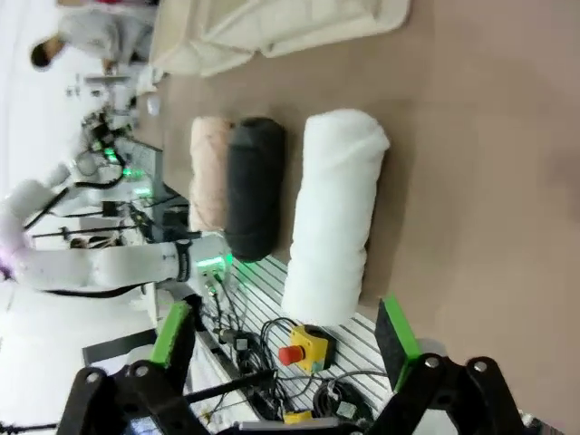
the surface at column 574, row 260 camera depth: 180 millimeters
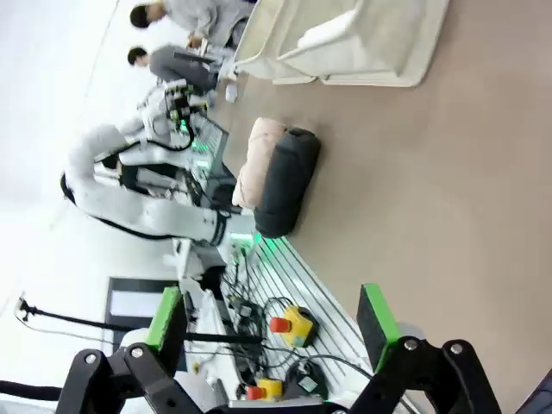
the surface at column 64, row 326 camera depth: 2517 millimeters
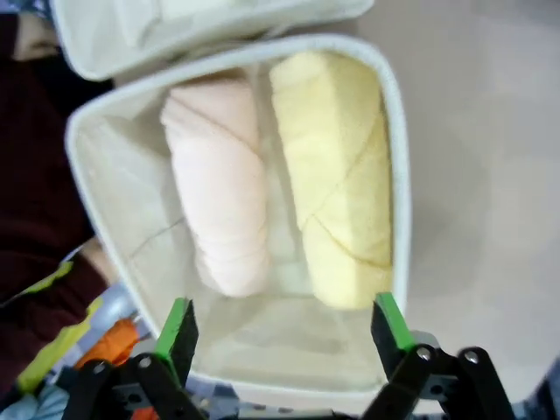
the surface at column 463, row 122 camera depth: 243 millimeters
